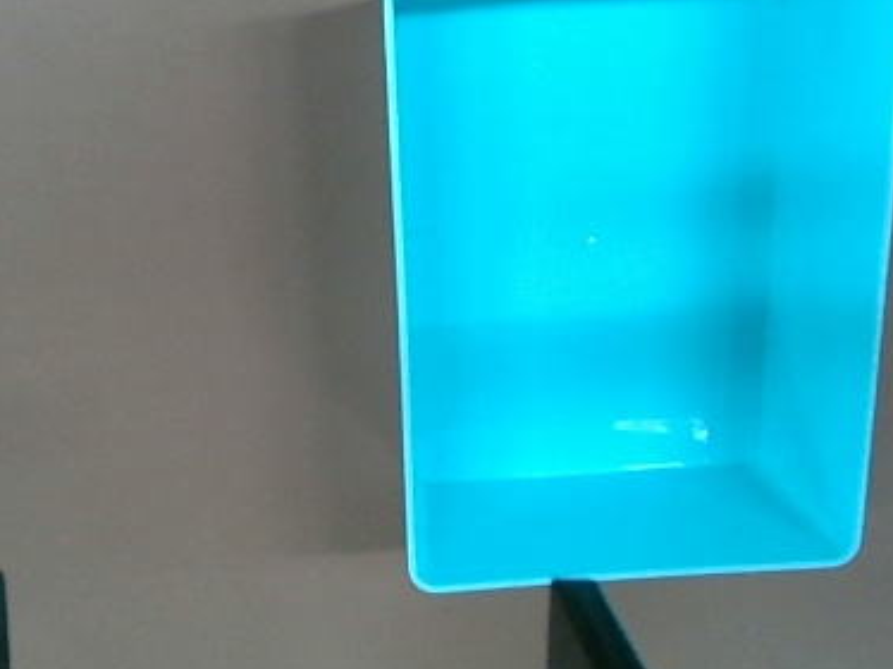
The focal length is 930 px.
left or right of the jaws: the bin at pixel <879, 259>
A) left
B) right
B
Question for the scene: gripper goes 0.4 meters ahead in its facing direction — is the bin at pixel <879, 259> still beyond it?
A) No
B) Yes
A
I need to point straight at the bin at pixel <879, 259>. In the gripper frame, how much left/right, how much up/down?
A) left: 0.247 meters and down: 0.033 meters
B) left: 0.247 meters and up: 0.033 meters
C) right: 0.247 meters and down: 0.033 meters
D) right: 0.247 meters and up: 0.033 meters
D
